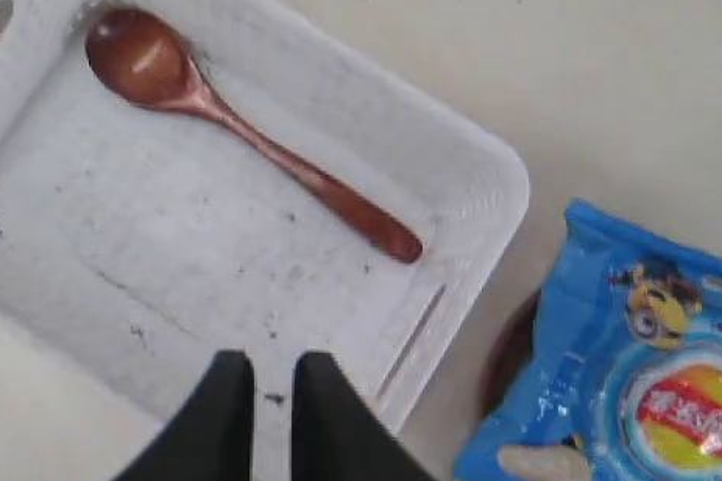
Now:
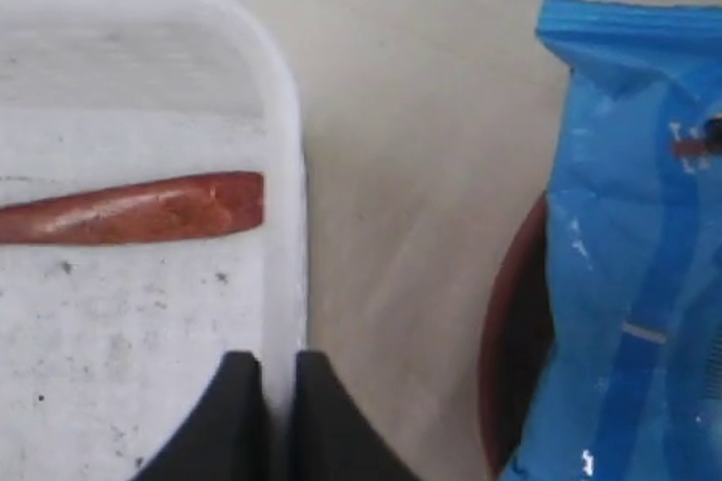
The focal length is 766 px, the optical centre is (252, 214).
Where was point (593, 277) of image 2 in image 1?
[557, 328]
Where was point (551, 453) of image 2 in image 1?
[517, 406]
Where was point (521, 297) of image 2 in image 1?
[513, 337]
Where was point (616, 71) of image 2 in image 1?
[591, 240]
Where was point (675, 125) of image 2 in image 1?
[611, 269]
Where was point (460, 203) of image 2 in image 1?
[489, 286]
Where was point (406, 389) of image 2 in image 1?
[434, 374]
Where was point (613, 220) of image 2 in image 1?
[572, 305]
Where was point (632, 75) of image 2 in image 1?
[597, 244]
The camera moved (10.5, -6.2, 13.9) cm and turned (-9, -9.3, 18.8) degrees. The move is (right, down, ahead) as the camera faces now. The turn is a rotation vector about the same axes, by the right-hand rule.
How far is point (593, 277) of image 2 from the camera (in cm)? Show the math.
Match in image 1: (557, 328)
Lens distortion: small
With the camera's turn undone = (557, 328) rotated by (9, 9.3, -18.8) degrees = (713, 79)
Disparity in y = 79 − 277 = -198 px
Pixels from centre = 79 − 214 = -135 px
Depth = (focal length × move down − pixels from centre × move ahead) ÷ disparity = (766 × (-6.2) − (-135) × 13.9) ÷ (-198) = (-4749.2 − (-1876.5)) ÷ (-198) = -2872.7 ÷ (-198) = 14.5 cm
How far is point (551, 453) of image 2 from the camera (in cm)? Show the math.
Match in image 1: (517, 406)
Lens distortion: small
With the camera's turn undone = (517, 406) rotated by (9, 9.3, -18.8) degrees = (690, 172)
Disparity in y = 172 − 453 = -281 px
Pixels from centre = 172 − 214 = -42 px
Depth = (focal length × move down − pixels from centre × move ahead) ÷ disparity = (766 × (-6.2) − (-42) × 13.9) ÷ (-281) = (-4749.2 − (-583.8)) ÷ (-281) = -4165.4 ÷ (-281) = 14.8 cm
